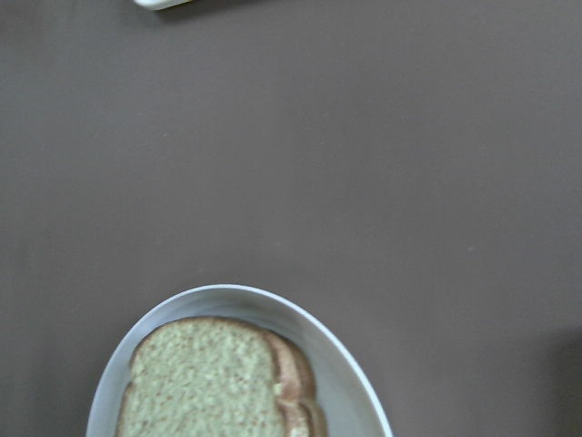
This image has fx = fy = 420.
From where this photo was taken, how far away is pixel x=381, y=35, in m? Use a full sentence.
Relative to the camera, pixel x=381, y=35 sits at a depth of 0.250 meters.

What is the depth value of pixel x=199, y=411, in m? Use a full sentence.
The camera is separated from pixel x=199, y=411 by 0.217 meters.

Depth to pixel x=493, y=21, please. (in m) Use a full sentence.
The camera sees pixel x=493, y=21 at a depth of 0.223 meters.

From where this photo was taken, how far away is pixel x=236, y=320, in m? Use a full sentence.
Pixel x=236, y=320 sits 0.230 meters from the camera.

